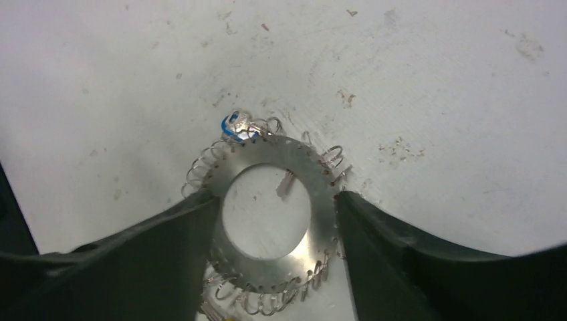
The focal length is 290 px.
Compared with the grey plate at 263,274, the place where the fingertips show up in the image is higher.
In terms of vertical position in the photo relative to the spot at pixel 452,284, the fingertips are further up.
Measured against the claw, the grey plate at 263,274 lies left.
